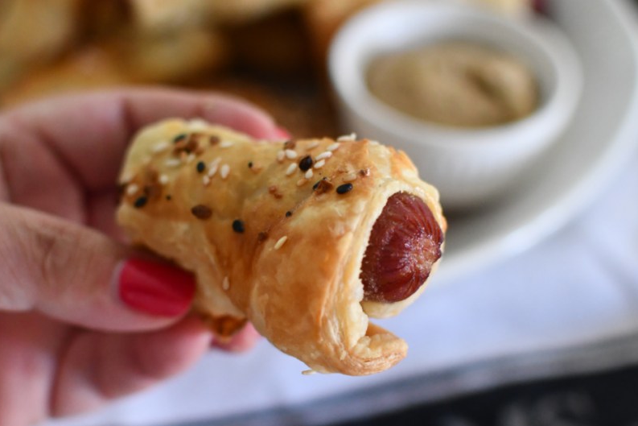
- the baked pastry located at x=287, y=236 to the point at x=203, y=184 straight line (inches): 1.3
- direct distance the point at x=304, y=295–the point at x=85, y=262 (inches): 2.3
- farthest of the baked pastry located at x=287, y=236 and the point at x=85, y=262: point at x=85, y=262
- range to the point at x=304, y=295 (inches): 7.6
